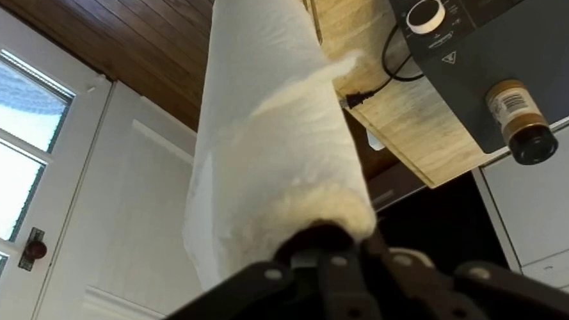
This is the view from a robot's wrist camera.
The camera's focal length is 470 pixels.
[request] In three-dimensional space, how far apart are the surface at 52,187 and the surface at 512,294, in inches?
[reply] 62.5 in
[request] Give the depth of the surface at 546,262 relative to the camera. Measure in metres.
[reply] 1.677 m
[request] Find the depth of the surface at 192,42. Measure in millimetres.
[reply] 1839 mm
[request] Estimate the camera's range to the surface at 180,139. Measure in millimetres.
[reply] 2094 mm
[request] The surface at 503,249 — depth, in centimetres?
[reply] 180.9 cm
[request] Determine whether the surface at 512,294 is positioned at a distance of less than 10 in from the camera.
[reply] yes
